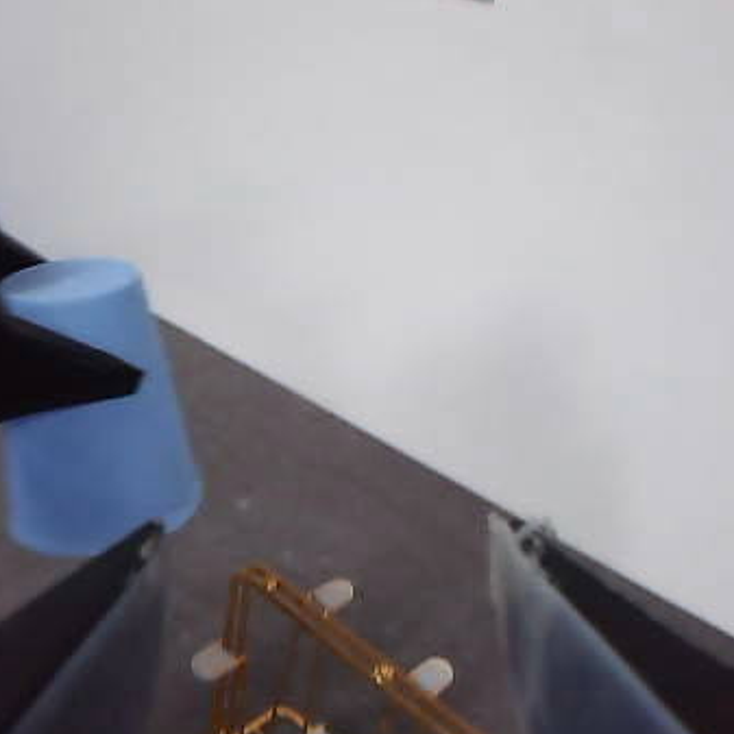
gap fingertips the pale blue ribbed cup at column 99, row 469:
28.6 centimeters
